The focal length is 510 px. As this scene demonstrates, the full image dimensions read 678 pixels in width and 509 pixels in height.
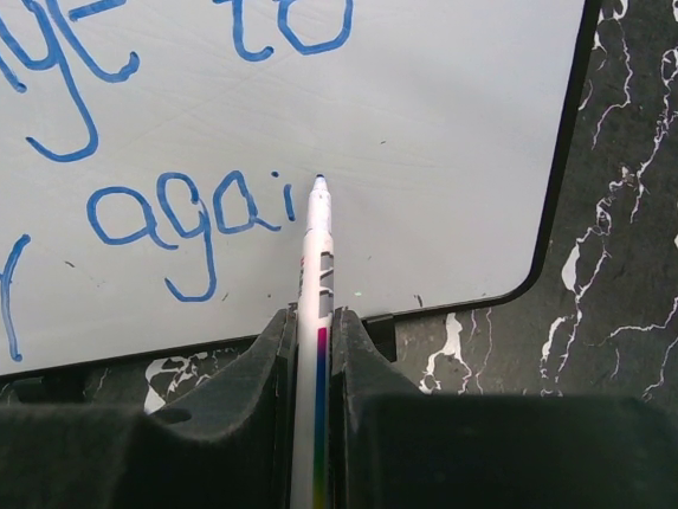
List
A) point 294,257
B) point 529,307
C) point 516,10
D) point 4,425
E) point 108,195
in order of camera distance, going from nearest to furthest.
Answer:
point 4,425, point 516,10, point 108,195, point 294,257, point 529,307

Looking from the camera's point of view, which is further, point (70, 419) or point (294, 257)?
point (294, 257)

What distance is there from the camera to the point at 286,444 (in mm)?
102

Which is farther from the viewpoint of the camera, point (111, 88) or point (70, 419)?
point (111, 88)

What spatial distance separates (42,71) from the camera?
5.87 inches

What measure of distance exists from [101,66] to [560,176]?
0.165 m

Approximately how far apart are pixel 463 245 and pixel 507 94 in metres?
0.067

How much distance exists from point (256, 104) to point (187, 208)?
4.8 centimetres

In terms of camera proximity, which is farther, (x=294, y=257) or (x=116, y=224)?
(x=294, y=257)

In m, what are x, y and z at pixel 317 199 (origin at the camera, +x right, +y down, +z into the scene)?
(-0.007, -0.019, 0.174)

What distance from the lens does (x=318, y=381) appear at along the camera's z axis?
0.120m

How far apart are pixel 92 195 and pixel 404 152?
0.361 feet

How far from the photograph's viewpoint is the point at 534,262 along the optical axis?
0.752ft

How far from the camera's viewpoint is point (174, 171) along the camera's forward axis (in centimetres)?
17.6

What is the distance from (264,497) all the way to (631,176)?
0.990 feet

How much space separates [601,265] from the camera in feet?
0.940

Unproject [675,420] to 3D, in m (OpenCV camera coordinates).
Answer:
(0.180, 0.089, 0.269)

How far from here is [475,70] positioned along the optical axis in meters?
0.165

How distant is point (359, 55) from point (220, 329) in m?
0.135

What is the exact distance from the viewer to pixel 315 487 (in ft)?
0.339

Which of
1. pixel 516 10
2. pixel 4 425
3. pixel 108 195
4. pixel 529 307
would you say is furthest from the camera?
pixel 529 307

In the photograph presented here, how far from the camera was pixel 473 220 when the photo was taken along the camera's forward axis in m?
0.208

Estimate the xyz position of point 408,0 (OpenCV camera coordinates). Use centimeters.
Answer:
(2.0, -7.3, 14.8)
